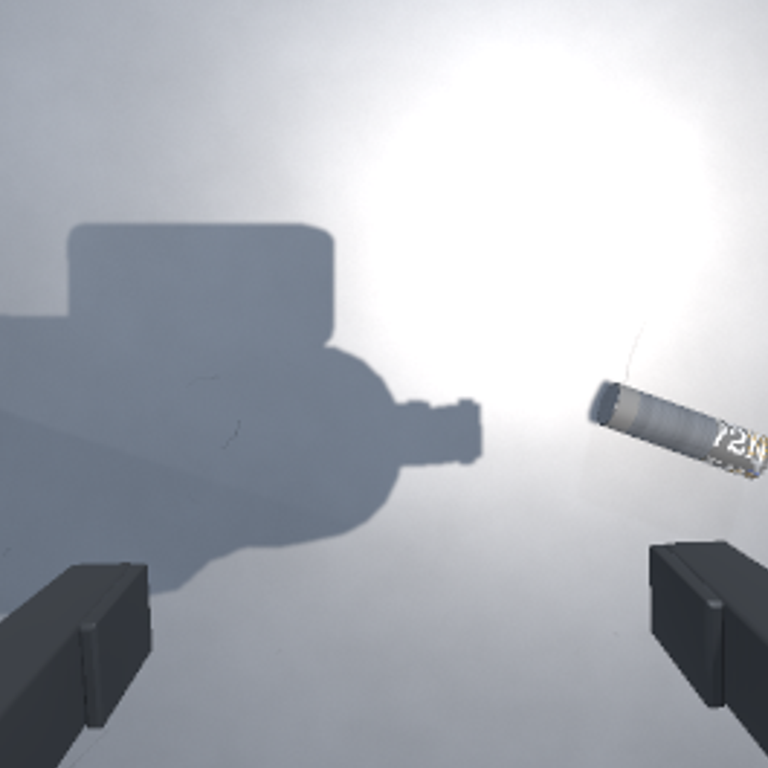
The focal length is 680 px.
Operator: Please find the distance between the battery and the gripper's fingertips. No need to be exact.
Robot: About 14 centimeters.
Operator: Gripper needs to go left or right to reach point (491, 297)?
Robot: Right.
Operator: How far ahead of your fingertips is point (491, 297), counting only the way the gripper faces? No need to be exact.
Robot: About 12 centimeters.
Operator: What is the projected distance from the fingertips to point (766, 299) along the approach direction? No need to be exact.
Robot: About 12 centimeters.
